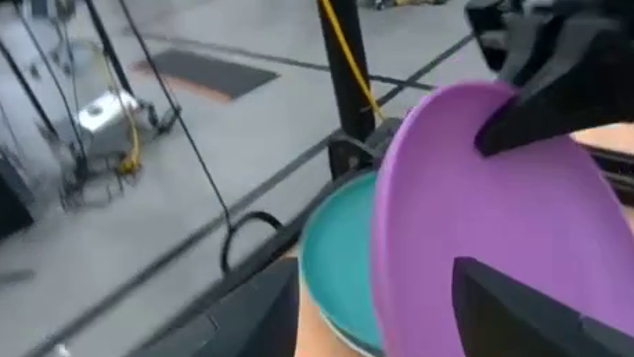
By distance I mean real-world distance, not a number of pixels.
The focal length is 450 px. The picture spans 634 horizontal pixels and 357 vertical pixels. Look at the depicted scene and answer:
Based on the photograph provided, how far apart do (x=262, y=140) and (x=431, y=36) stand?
174.2 centimetres

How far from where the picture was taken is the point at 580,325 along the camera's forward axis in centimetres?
6.7

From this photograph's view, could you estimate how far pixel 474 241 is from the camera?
20.6cm

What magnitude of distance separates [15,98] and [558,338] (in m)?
4.211

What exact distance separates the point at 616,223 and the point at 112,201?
249.0cm

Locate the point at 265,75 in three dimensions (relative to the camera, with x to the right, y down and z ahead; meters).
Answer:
(-0.389, -0.776, 3.464)

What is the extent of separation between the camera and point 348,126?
5.997 feet

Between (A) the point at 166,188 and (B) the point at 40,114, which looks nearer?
(A) the point at 166,188

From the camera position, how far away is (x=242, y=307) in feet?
0.249

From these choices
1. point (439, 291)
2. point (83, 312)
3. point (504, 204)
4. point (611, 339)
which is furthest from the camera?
point (83, 312)

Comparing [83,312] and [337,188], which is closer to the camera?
[337,188]

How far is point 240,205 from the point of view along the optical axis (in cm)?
215.1

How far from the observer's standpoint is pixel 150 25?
517.2cm

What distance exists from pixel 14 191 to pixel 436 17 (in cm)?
332.4

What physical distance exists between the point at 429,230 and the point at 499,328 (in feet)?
0.361

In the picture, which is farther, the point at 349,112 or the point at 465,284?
the point at 349,112

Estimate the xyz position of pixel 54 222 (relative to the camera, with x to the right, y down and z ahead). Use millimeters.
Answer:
(-1344, 226, 2330)

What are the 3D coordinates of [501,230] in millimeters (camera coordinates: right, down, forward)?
(94, 26, 222)

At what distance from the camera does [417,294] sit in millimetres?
167

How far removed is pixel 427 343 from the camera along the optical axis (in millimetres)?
159

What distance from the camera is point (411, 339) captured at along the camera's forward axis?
0.501 ft

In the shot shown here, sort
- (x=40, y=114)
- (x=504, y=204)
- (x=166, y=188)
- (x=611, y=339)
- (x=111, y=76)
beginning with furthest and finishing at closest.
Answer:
(x=111, y=76), (x=40, y=114), (x=166, y=188), (x=504, y=204), (x=611, y=339)

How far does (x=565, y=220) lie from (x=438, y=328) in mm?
124
